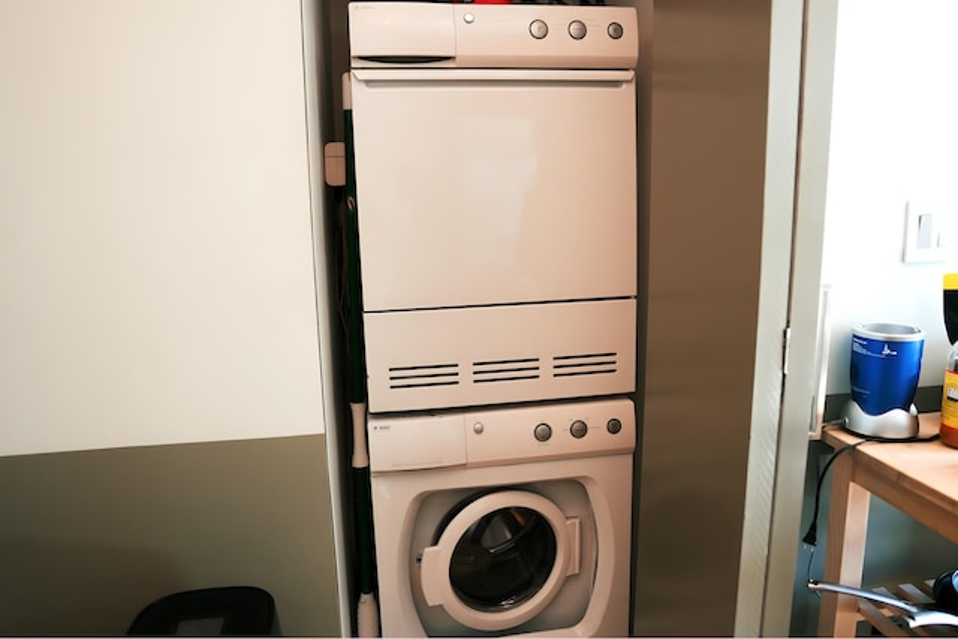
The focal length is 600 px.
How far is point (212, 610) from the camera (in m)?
1.232
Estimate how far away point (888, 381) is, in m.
1.310
